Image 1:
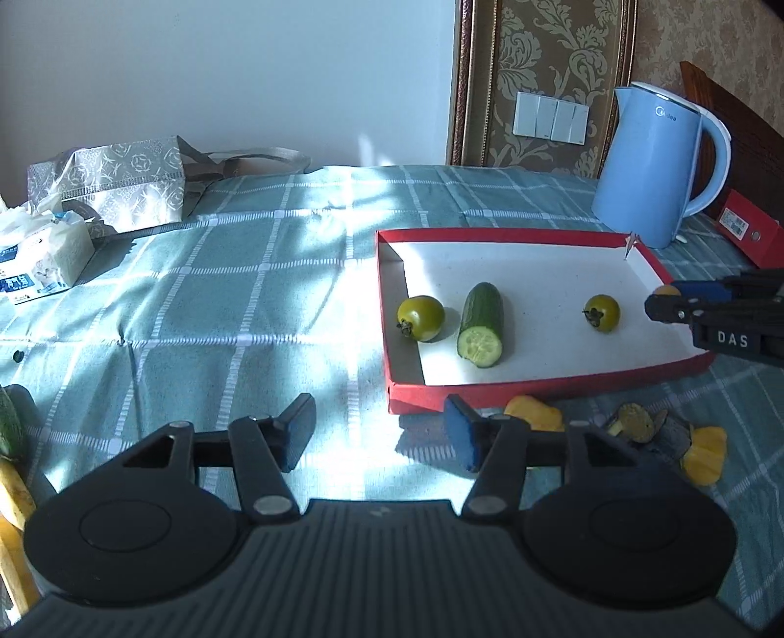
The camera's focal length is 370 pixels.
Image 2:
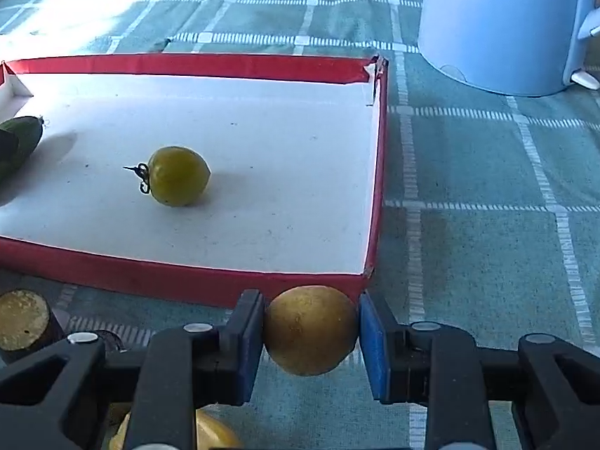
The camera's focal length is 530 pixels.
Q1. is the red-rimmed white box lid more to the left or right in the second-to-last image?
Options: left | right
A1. right

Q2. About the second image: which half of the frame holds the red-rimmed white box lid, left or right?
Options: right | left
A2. left

